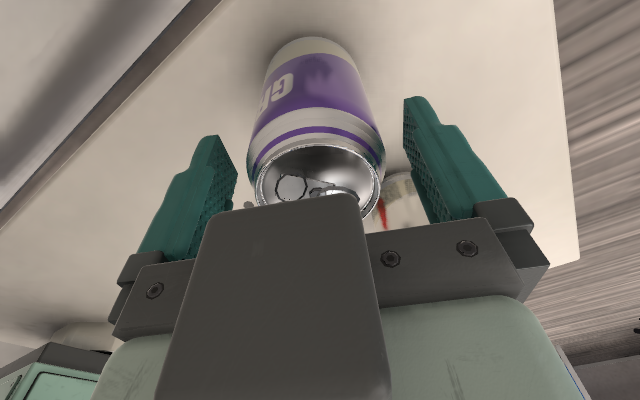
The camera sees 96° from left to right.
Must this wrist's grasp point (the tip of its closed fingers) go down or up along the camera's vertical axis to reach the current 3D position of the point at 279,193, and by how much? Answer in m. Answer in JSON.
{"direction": "down", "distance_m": 0.030}

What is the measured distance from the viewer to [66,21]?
0.601 feet

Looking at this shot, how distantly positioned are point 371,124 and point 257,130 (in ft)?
0.161

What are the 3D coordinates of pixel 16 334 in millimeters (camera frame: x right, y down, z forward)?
(-534, 237, 506)

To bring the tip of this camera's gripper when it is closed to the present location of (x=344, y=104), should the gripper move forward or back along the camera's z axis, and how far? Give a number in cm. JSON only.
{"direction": "back", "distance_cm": 3.4}

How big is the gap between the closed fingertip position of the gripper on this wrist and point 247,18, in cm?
9.7

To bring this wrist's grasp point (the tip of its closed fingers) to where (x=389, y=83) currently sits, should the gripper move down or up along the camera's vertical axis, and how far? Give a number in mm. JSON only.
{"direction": "up", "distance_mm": 55}

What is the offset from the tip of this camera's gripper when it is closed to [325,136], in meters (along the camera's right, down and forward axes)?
(0.006, 0.008, -0.045)

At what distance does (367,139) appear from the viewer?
118 mm

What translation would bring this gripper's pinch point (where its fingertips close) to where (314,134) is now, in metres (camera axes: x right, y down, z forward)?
(0.002, 0.008, -0.045)

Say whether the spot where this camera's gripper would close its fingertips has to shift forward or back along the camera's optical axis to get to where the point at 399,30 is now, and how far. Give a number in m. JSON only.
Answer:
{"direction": "forward", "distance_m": 0.036}

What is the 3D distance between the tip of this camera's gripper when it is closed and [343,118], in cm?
4.2

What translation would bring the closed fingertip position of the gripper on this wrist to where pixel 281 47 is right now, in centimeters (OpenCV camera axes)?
(-2.2, -7.1, 4.0)

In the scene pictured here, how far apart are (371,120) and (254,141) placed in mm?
52

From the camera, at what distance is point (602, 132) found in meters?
1.333

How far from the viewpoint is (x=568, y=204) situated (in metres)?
0.320

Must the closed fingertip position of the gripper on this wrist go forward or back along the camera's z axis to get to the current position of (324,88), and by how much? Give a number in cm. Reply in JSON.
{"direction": "back", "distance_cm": 2.8}

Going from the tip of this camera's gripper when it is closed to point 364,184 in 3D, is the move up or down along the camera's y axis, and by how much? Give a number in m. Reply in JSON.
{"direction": "down", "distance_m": 0.026}

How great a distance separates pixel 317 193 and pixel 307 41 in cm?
10.4

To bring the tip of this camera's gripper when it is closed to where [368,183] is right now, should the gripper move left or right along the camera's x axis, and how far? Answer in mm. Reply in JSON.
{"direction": "right", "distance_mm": 25}
